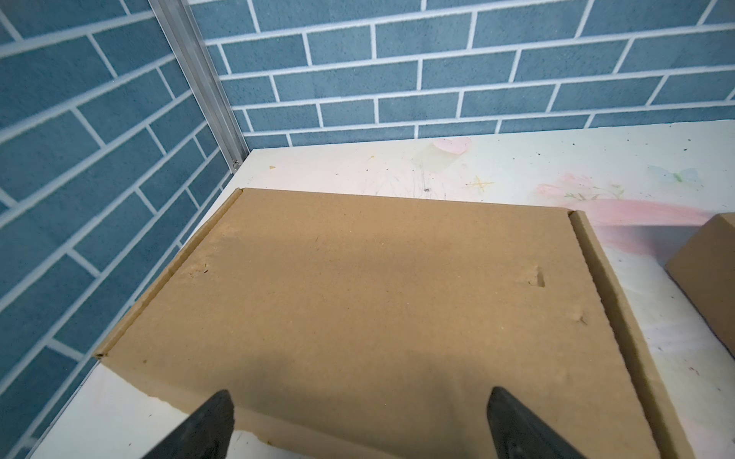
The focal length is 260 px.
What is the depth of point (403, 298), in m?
0.151
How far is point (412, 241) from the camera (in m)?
0.180
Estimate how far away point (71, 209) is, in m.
0.241
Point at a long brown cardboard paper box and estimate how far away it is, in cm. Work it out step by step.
Position in the image: (358, 311)
Opposite edges: (127, 313), (645, 345)
Apparent size = sqrt((645 - 127)^2 + (345 - 313)^2) = 519 px
Actual size: about 28.9 cm
Depth = focal length * actual size / apparent size = 260 * 28.9 / 519 = 14.5 cm
